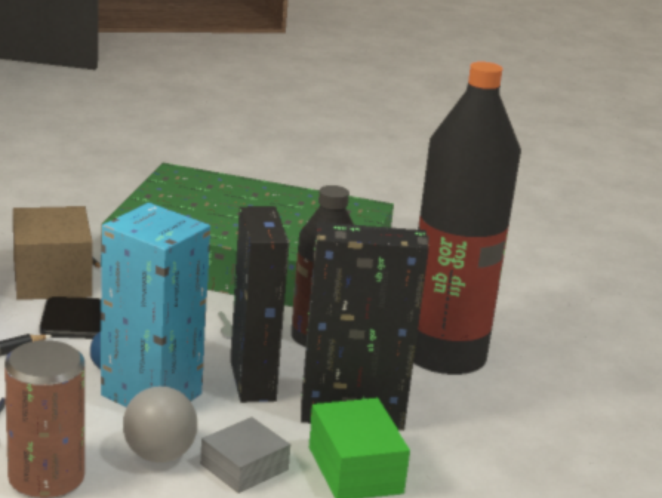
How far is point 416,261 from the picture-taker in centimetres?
115.5

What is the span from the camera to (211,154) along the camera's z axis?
5.897ft

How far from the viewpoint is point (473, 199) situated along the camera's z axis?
1.247 meters

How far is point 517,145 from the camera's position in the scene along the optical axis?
1.257 meters

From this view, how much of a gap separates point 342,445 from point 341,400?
99 millimetres

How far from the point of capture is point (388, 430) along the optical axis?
1.150 metres

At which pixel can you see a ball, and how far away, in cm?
[160,424], 111.5 cm

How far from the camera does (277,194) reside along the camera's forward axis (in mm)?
1554

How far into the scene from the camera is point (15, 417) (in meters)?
1.057

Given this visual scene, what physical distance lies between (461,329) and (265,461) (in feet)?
0.907

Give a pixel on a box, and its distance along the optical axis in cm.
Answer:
[52, 252], 137.3 cm

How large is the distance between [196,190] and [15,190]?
0.847ft

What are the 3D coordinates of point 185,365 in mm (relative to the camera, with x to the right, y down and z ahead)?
(-135, 109, 1215)

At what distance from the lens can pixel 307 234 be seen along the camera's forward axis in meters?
1.312

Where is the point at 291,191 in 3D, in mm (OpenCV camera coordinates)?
(-48, -68, 1565)
